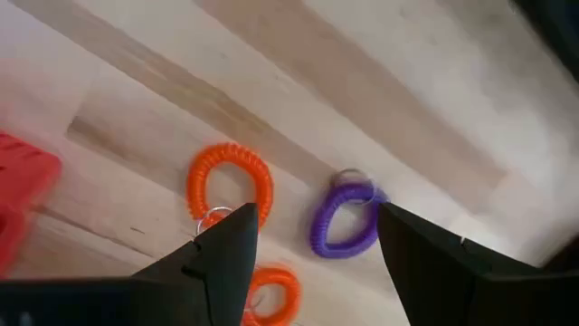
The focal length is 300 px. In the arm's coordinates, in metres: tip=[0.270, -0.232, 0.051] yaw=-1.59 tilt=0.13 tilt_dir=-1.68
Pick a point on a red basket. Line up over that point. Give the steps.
Red basket: pixel (31, 167)
Going straight down, the gripper lands at: (298, 158)
Gap right in the picture ≈ -0.116 m
Gap up in the picture ≈ 0.012 m, after correcting for the viewing angle (in raw pixels, the point is below the landing spot)
Picture right, in the arm's axes = (cos(yaw), sin(yaw)) = (cos(-1.59), sin(-1.59)) = (-0.019, -1.000)
Picture up, in the arm's axes = (-sin(yaw), cos(yaw)) = (1.000, -0.019)
Move = gap right × picture right + gap up × picture up = -0.116 × (-0.019, -1.000) + 0.012 × (1.000, -0.019) = (0.014, 0.116) m
Target = tip + move = (0.270, -0.232) + (0.014, 0.116) = (0.284, -0.116) m
Distance to move = √(0.014² + 0.116²) = 0.117 m
Lined up to begin with (within 0.02 m)? 0.117 ≥ 0.02, so no
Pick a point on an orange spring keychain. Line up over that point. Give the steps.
Orange spring keychain: pixel (228, 152)
Going straight down, the gripper lands at: (298, 158)
Gap right in the picture ≈ -0.038 m
Gap up in the picture ≈ 0.006 m
Picture right, in the arm's axes = (cos(yaw), sin(yaw)) = (cos(-1.59), sin(-1.59)) = (-0.019, -1.000)
Picture up, in the arm's axes = (-sin(yaw), cos(yaw)) = (1.000, -0.019)
Move = gap right × picture right + gap up × picture up = -0.038 × (-0.019, -1.000) + 0.006 × (1.000, -0.019) = (0.007, 0.038) m
Target = tip + move = (0.270, -0.232) + (0.007, 0.038) = (0.277, -0.194) m
Distance to move = √(0.007² + 0.038²) = 0.039 m
Lined up to begin with (within 0.02 m)? 0.039 ≥ 0.02, so no
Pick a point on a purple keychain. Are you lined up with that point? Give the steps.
Purple keychain: pixel (363, 191)
Going straight down, the gripper lands at: (298, 158)
Gap right in the picture ≈ 0.038 m
Gap up in the picture ≈ -0.020 m
Picture right, in the arm's axes = (cos(yaw), sin(yaw)) = (cos(-1.59), sin(-1.59)) = (-0.019, -1.000)
Picture up, in the arm's axes = (-sin(yaw), cos(yaw)) = (1.000, -0.019)
Move = gap right × picture right + gap up × picture up = 0.038 × (-0.019, -1.000) + (-0.020) × (1.000, -0.019) = (-0.021, -0.038) m
Target = tip + move = (0.270, -0.232) + (-0.021, -0.038) = (0.249, -0.270) m
Distance to move = √((-0.021)² + (-0.038)²) = 0.043 m
Lined up (within 0.02 m)? 0.043 ≥ 0.02, so no
